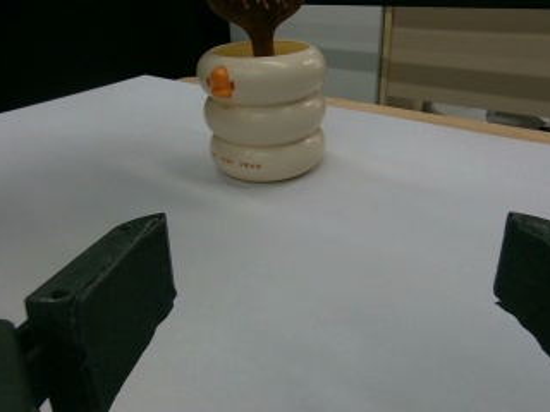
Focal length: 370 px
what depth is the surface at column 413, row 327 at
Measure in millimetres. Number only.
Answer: 181
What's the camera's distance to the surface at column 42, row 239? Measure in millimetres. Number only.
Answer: 269
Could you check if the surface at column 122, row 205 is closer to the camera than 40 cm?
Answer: yes
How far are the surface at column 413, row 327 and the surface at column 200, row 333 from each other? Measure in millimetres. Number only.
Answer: 106
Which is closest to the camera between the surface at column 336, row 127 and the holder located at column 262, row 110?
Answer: holder located at column 262, row 110
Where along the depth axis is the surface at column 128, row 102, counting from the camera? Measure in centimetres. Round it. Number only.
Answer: 54
